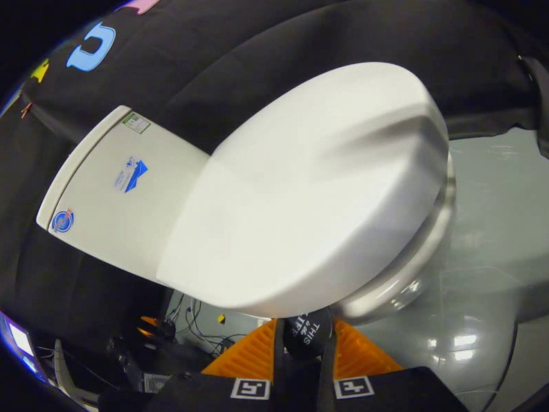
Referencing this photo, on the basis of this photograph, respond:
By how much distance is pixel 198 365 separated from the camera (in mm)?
572

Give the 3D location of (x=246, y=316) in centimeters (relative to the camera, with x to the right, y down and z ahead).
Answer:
(-10.9, 42.5, 68.8)

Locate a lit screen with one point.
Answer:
(19, 338)

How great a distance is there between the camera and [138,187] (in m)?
0.406

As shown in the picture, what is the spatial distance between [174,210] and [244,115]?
16.58 inches

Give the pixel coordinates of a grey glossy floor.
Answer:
[519,208]

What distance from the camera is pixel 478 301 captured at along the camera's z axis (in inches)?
9.19

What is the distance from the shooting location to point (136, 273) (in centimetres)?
36.7

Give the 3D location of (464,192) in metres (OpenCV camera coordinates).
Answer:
(0.402, -0.048, 0.364)

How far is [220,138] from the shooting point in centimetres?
78.2

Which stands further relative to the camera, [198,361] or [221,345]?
[221,345]

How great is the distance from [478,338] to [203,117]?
0.979 metres

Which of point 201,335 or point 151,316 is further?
point 151,316

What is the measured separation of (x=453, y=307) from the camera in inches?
10.32

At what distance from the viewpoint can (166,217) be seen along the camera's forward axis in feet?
1.421

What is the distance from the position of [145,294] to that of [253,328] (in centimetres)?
89.1

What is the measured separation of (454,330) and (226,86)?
868 millimetres

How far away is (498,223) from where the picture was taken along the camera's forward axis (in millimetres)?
274

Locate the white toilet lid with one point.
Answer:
(311, 194)

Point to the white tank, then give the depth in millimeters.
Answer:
(118, 187), 376 millimeters
